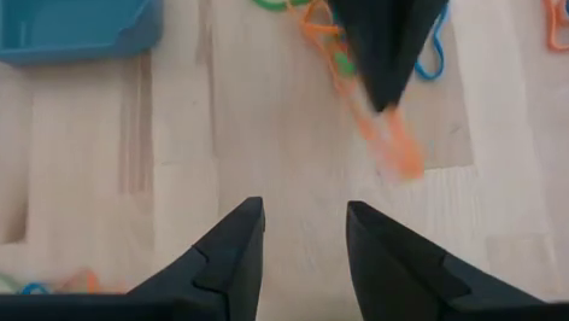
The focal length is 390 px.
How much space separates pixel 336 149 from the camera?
287mm

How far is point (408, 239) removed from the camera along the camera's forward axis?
0.081m

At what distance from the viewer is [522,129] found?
0.290 m

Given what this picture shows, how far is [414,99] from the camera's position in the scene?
293 millimetres

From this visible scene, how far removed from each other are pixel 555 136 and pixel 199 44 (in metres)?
0.274

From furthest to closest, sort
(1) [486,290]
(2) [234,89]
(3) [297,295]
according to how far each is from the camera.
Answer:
(2) [234,89] > (3) [297,295] > (1) [486,290]

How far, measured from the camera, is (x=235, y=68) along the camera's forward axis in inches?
11.62

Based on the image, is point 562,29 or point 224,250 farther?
point 562,29

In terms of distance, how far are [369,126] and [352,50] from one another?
0.419 ft

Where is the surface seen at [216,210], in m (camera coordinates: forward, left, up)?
(0.280, 0.049, -0.036)

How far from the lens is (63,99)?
0.953 ft

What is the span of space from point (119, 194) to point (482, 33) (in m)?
0.300

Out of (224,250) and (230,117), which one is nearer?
(224,250)

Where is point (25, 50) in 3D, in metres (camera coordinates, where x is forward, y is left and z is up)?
(0.253, 0.175, 0.074)

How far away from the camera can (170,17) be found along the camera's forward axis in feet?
0.986

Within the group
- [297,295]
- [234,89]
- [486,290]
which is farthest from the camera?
[234,89]

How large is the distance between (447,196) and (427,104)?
0.069 metres

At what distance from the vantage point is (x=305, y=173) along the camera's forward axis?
11.19 inches

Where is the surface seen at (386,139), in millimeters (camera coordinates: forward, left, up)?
(288, -74, 16)

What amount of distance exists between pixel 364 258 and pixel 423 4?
0.110m

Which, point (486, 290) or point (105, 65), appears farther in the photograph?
point (105, 65)

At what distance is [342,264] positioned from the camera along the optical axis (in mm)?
276

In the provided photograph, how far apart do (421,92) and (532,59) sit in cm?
8.9
